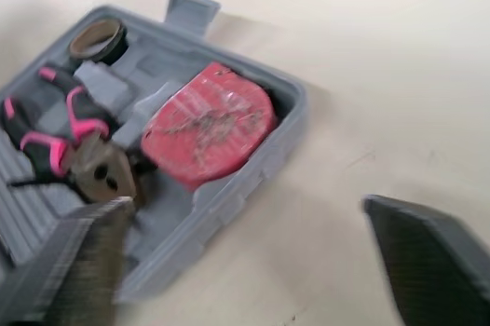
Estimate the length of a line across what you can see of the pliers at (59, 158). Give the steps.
Real span ~ 5.6 cm
Opposite edges: (33, 183), (108, 112)
Span in pixels = sqrt((108 - 33)**2 + (183 - 112)**2) = 103 px
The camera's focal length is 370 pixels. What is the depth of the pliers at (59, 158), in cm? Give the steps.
Depth = focal length * real span / span in pixels = 370 * 5.6 / 103 = 20.1 cm
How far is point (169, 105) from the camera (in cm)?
18.4
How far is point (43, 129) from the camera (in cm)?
23.9
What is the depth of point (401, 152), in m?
0.15
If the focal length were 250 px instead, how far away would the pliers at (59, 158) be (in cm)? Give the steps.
Depth = focal length * real span / span in pixels = 250 * 5.6 / 103 = 13.6 cm
